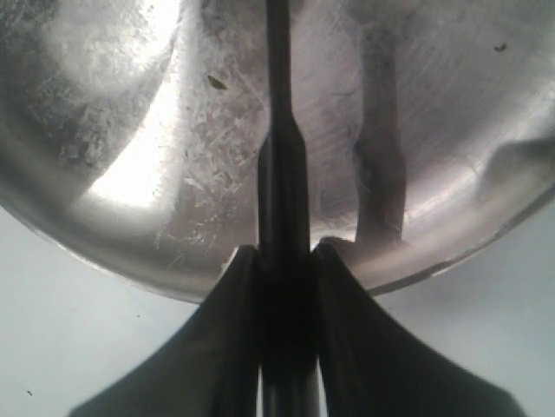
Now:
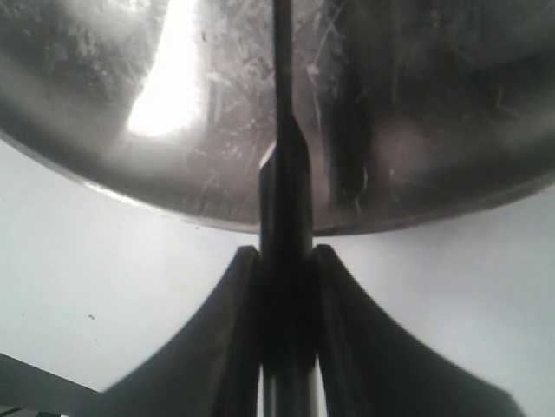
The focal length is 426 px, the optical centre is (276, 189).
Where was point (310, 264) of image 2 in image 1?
on the gripper
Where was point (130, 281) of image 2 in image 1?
[68, 366]
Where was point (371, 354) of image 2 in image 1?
on the gripper
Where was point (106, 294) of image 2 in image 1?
[44, 376]
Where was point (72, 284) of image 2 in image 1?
[15, 365]
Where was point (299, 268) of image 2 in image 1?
on the gripper
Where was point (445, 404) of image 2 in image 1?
on the gripper
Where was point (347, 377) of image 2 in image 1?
on the gripper
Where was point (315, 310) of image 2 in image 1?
on the gripper
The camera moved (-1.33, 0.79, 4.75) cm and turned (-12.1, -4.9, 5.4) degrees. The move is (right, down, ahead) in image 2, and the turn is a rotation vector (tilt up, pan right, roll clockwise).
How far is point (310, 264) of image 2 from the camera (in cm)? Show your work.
In image 1: it moves with the camera, so can't triangulate
Depth by eye ≈ 10.5 cm
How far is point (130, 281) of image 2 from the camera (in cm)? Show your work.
In image 1: (68, 366)
Lens distortion: small
With the camera's turn undone = (68, 366) rotated by (12.1, 4.9, -5.4) degrees = (135, 279)
Parallax in x = 135 - 130 = 5 px, too small to triangulate
Depth by eye ≈ 18.1 cm
